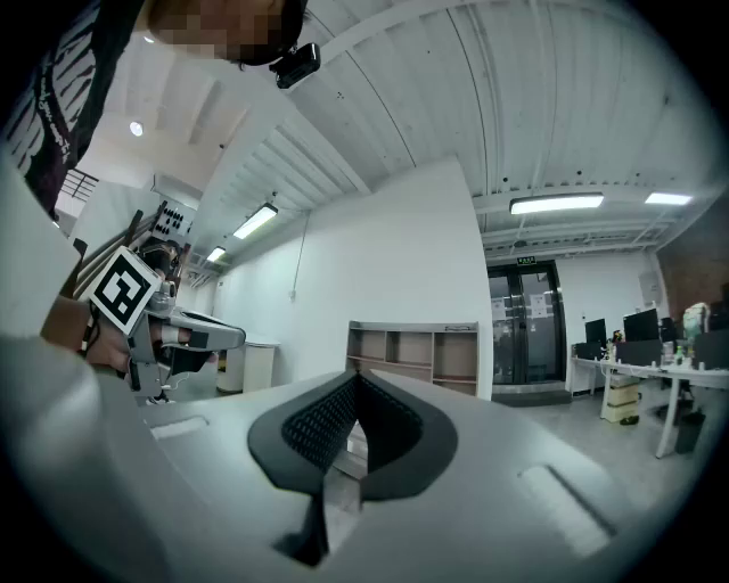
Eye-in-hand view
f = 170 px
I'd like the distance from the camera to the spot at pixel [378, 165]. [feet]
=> 5.2 ft
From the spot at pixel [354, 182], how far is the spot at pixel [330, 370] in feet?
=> 6.0 ft
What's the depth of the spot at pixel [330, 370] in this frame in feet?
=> 4.6 ft
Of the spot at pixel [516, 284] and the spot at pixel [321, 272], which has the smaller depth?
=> the spot at pixel [321, 272]
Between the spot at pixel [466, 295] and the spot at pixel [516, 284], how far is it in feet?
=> 10.0 ft
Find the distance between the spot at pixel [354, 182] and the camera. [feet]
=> 5.3 ft
